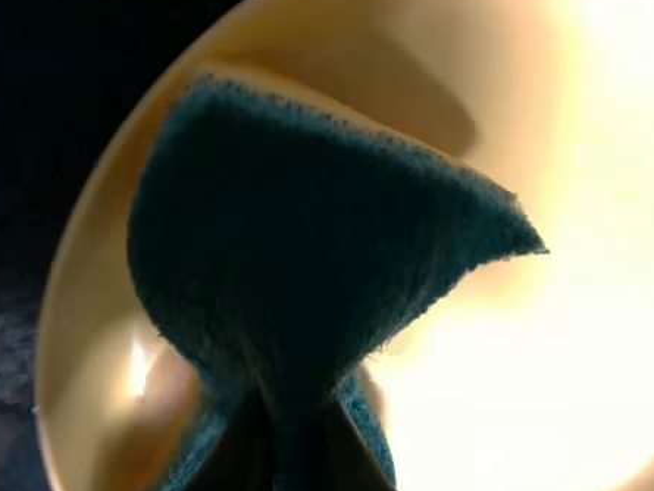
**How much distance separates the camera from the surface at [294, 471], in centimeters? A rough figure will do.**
roughly 8 centimeters

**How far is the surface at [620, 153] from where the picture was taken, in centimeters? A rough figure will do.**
roughly 11 centimeters

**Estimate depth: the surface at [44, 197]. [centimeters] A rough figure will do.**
roughly 9 centimeters

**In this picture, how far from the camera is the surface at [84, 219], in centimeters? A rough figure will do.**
roughly 9 centimeters

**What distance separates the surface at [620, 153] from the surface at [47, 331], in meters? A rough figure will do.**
roughly 0.13 meters

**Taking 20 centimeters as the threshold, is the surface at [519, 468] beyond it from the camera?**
nope

